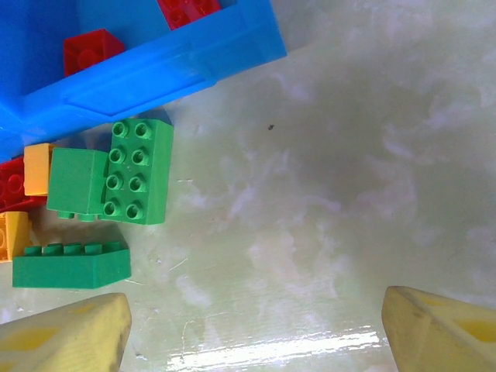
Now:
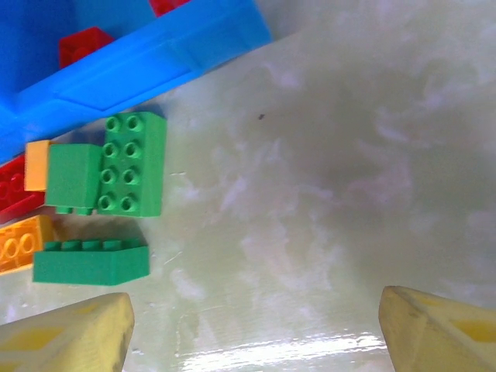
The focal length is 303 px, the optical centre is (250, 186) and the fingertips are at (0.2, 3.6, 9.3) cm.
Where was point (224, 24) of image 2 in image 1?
[243, 41]
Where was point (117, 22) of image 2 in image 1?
[123, 24]
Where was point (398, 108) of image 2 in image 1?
[405, 125]
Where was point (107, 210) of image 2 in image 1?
[111, 216]
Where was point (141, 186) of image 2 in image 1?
[147, 193]
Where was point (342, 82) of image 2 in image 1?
[350, 97]
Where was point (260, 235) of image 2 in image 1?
[268, 243]
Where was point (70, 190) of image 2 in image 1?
[73, 195]
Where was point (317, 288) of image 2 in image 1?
[323, 296]
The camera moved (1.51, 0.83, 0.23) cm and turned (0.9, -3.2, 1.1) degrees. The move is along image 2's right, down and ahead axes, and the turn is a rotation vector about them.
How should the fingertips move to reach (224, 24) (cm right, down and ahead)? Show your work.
In image 1: (243, 41)
Lens distortion: small
With the camera's turn undone = (243, 41) rotated by (-0.9, 3.2, -1.1) degrees = (257, 47)
Parallax in x = 257 − 224 = 33 px
Pixels from centre = 257 − 250 = 7 px
Depth = (focal length × move right − pixels from centre × move ahead) / parallax = (303 × 1.51 − 7 × 0.23) / 33 = (457.53 − 1.61) / 33 = 455.92 / 33 = 13.8 cm
Right of the camera = (x − centre x) × depth / focal length = (224 − 250) × 13.8 / 303 = -1.2 cm
Down from the camera = (y − centre y) × depth / focal length = (24 − 186) × 13.8 / 303 = -7.4 cm
Offset = (right, down, depth) − fingertips = (-1.2, -7.4, 13.8) − (0.2, 3.6, 9.3) = (-1.4, -11.0, 4.5) cm
Between the fingers? no
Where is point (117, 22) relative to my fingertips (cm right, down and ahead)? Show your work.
In image 1: (123, 24)
Lens distortion: small
With the camera's turn undone = (123, 24) rotated by (-0.9, 3.2, -1.1) degrees = (140, 36)
Parallax in x = 140 − 117 = 23 px
Pixels from centre = 140 − 250 = -110 px
Depth = (focal length × move right − pixels from centre × move ahead) / parallax = (303 × 1.51 − (-110) × 0.23) / 23 = (457.53 − (-25.3)) / 23 = 482.83 / 23 = 21.0 cm
Right of the camera ≈ -9.3 cm
Down from the camera ≈ -11.5 cm
Offset = (right, down, depth) − fingertips = (-9.3, -11.5, 21.0) − (0.2, 3.6, 9.3) = (-9.5, -15.1, 11.7) cm
Between the fingers? no
